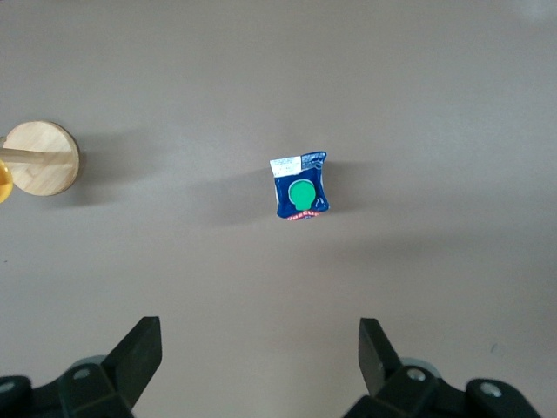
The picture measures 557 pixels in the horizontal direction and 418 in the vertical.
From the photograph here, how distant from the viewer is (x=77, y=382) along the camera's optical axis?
102 millimetres

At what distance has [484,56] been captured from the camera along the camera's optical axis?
56.5 cm

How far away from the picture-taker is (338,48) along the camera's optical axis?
568mm

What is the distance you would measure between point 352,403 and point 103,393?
0.650m

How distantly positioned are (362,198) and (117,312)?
0.495 meters

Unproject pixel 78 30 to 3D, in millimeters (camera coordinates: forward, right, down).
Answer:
(571, -346, -312)

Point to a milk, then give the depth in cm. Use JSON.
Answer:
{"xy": [301, 187], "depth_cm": 40.6}

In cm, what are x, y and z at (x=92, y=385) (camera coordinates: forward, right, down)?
(10.0, -5.7, 5.2)

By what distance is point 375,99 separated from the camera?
0.575 m

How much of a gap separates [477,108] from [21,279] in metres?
0.873

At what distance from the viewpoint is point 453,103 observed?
0.574m

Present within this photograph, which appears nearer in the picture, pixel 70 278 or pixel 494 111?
pixel 494 111

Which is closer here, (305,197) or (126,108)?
(305,197)

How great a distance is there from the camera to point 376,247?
60.2 cm

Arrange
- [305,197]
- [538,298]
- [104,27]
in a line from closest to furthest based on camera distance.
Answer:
[305,197], [104,27], [538,298]

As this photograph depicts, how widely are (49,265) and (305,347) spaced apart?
496mm

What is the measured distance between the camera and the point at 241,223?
60.2 centimetres

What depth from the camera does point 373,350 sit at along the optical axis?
0.124 m
